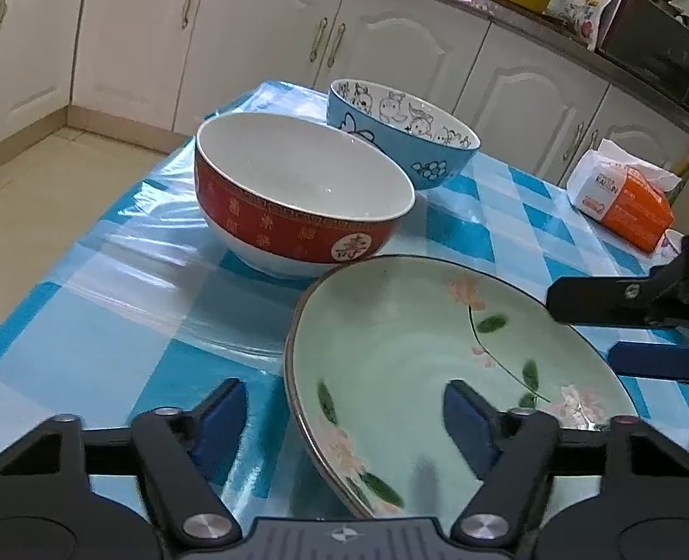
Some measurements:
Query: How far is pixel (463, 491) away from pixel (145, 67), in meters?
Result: about 1.367 m
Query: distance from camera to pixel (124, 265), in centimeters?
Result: about 19.5 cm
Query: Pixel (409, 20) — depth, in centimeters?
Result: about 106.0 cm
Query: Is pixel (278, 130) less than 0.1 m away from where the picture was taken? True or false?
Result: false
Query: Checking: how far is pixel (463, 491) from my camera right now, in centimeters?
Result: about 15.4 cm
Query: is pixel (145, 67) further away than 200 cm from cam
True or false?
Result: false
